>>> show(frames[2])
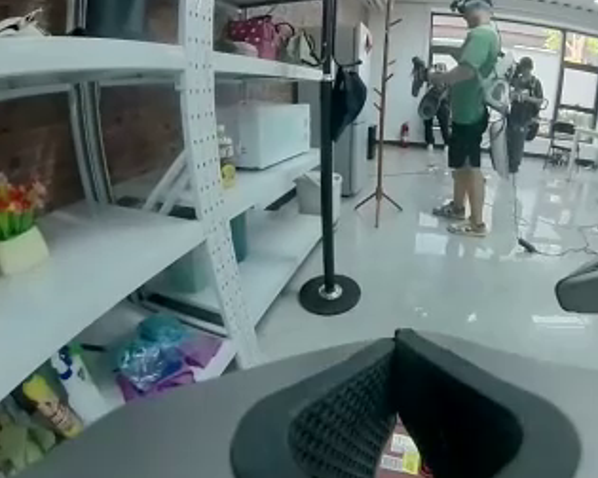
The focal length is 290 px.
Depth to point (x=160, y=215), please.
0.84 m
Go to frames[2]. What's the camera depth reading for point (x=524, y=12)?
2.90 m
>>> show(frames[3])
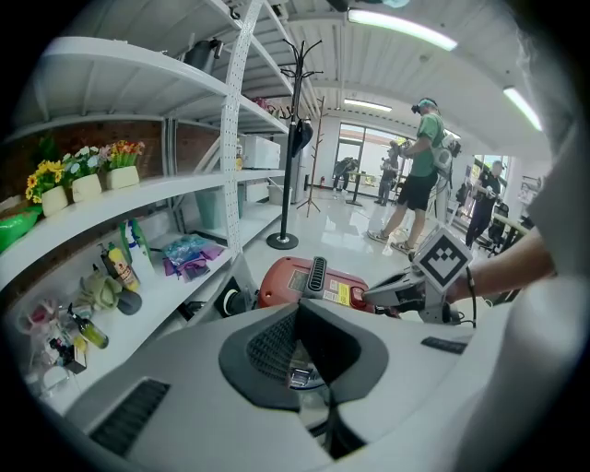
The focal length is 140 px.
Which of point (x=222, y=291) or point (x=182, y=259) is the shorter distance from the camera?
point (x=222, y=291)
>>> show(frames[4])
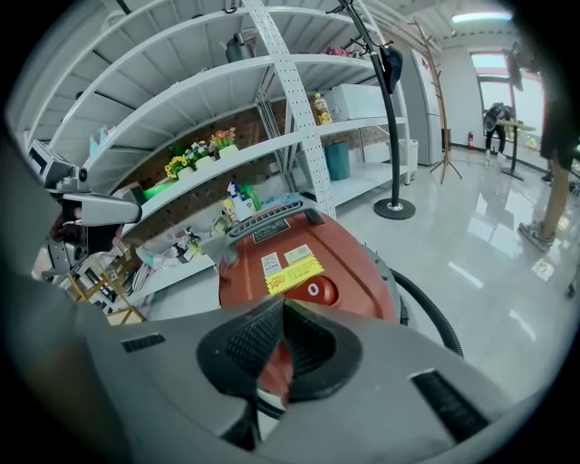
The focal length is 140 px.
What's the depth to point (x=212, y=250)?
0.37 m
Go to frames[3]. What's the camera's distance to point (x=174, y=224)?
0.89 m
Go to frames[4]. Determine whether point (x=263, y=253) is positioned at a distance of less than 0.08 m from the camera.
no
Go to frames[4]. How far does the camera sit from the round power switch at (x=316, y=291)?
0.12 m
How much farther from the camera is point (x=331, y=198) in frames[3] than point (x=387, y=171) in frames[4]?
2.49 m
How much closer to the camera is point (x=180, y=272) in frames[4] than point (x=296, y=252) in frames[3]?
0.46 m
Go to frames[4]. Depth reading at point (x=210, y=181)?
1.10 m
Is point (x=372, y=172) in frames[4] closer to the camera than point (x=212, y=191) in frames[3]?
no
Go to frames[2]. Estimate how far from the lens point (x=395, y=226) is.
2.02 m
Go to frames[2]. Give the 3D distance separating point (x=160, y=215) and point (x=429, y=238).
1.61 m
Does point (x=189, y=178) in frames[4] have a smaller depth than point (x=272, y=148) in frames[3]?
yes
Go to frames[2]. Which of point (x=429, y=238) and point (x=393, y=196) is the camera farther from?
point (x=393, y=196)
